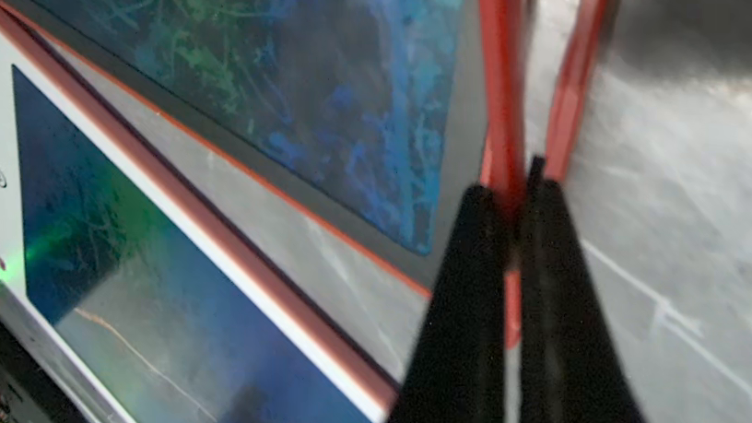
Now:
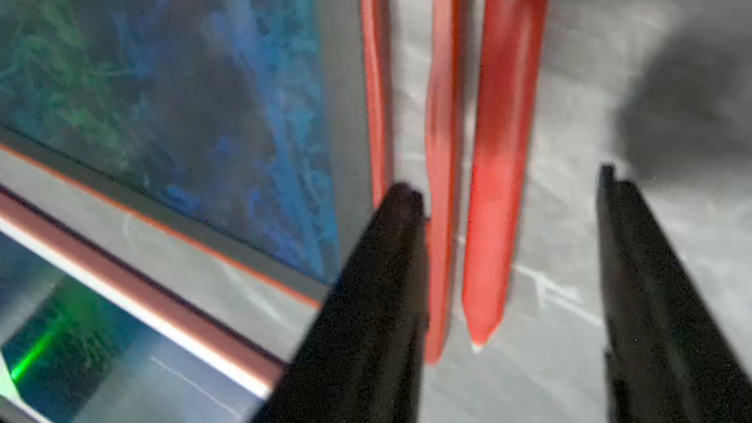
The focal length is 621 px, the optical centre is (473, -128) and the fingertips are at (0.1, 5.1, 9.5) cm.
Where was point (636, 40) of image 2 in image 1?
out of view
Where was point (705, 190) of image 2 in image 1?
out of view
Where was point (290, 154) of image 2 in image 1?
[406, 110]
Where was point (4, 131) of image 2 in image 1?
[118, 63]
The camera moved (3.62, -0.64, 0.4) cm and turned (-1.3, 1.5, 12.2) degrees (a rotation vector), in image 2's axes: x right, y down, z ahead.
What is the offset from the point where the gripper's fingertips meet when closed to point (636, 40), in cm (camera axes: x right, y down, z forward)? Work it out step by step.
In image 1: out of view, so can't triangulate
Estimated depth ≈ 8.8 cm
Right of the camera ≈ 2.3 cm
Down from the camera ≈ 2.2 cm
Offset = (right, down, depth) - fingertips = (2.3, 2.2, 8.8) - (0.1, 5.1, 9.5) = (2.2, -2.9, -0.7) cm
Between the fingers? no
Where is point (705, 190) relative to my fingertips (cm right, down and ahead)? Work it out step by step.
In image 1: out of view, so can't triangulate
Estimated depth ≈ 9.4 cm
Right of the camera ≈ 3.5 cm
Down from the camera ≈ 4.5 cm
Offset = (right, down, depth) - fingertips = (3.5, 4.5, 9.4) - (0.1, 5.1, 9.5) = (3.4, -0.6, -0.1) cm
Between the fingers? maybe
